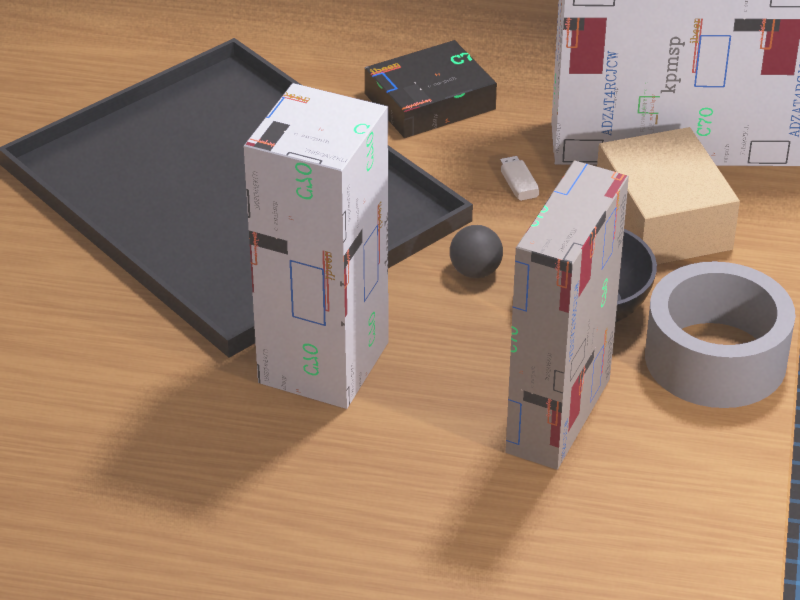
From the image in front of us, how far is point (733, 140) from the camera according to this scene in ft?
5.344

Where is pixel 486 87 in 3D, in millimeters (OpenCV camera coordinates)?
(70, -172, 1682)

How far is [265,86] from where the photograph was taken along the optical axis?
5.648 ft

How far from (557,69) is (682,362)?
305 millimetres

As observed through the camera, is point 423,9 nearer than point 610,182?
No

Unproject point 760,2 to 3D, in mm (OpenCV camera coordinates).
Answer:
(268, -221, 1544)

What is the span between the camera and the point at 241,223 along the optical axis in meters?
1.586

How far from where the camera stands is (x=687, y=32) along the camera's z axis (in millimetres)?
1563

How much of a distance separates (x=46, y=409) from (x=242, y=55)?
1.416ft

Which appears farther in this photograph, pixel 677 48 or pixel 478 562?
pixel 677 48

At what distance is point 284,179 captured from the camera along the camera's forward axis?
132.4 centimetres

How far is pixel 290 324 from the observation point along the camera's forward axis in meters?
1.406

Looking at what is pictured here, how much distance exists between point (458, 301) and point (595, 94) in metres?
0.208

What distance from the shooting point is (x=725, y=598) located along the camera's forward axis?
131.0 cm

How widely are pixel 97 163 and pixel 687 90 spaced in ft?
1.529

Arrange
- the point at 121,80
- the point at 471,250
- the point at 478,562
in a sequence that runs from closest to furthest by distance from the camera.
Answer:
the point at 478,562 < the point at 471,250 < the point at 121,80

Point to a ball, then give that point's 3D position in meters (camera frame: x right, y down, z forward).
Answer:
(476, 251), at (0.056, -0.035, 1.515)

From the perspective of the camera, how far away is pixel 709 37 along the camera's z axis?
1565mm
